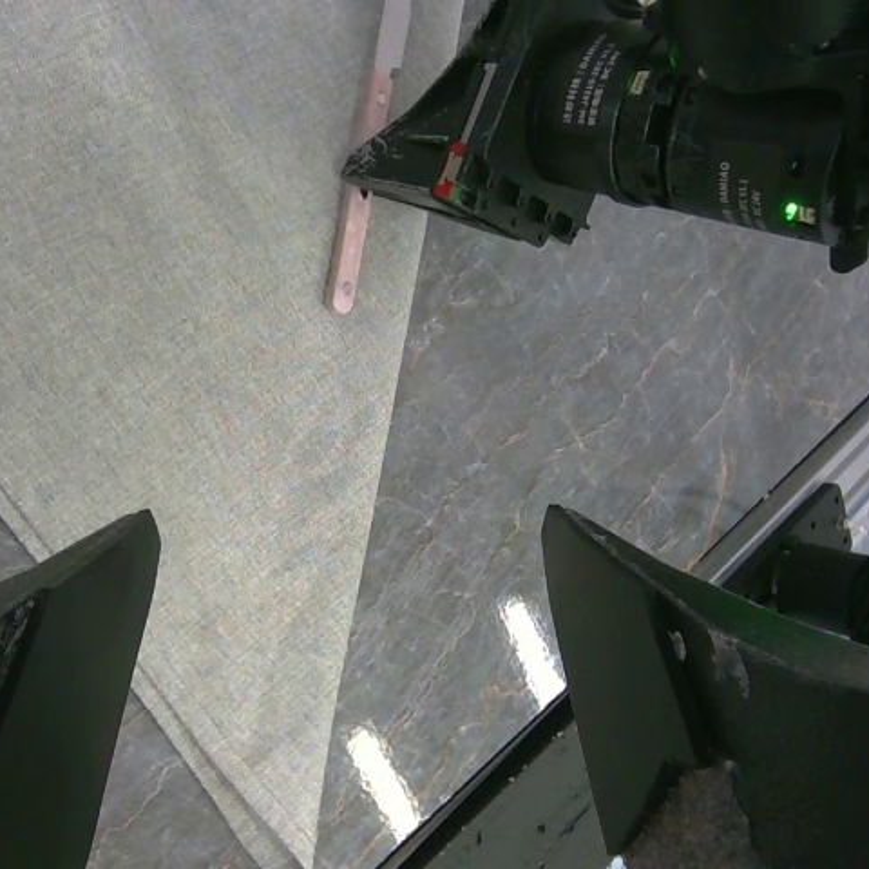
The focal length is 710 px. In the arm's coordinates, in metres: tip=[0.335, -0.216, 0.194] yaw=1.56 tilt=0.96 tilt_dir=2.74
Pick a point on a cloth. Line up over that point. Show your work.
Cloth: pixel (66, 203)
Going straight down, the gripper lands at: (148, 474)
Offset right in the picture: about -0.033 m
Offset up in the picture: about 0.111 m
Picture right, in the arm's axes = (cos(yaw), sin(yaw)) = (cos(1.56), sin(1.56)) = (0.011, 1.000)
Picture up, in the arm's axes = (-sin(yaw), cos(yaw)) = (-1.000, 0.011)
Move = offset right * picture right + offset up * picture up = -0.033 * (0.011, 1.000) + 0.111 * (-1.000, 0.011) = (-0.111, -0.032) m
New position = tip + move = (0.335, -0.216) + (-0.111, -0.032) = (0.224, -0.248) m
Length of the move = sqrt((-0.111)^2 + (-0.032)^2) = 0.116 m
Lined up already (within 0.02 m)? 0.116 >= 0.02, so no
